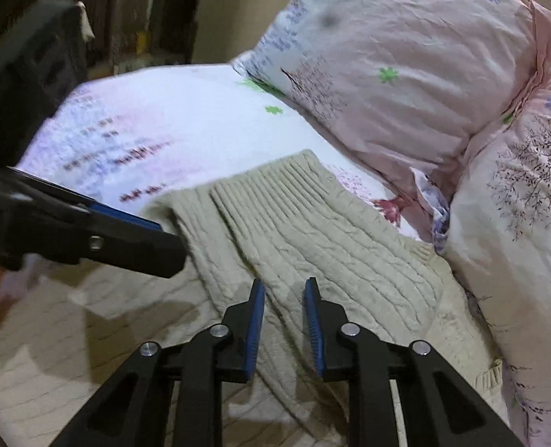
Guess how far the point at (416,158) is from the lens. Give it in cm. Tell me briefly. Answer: Looks like 23.3 cm.
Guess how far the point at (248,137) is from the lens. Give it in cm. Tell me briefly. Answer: Looks like 25.3 cm.
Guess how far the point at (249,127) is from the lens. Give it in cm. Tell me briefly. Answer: Looks like 26.6 cm.
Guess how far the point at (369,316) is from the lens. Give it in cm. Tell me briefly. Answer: Looks like 10.8 cm.
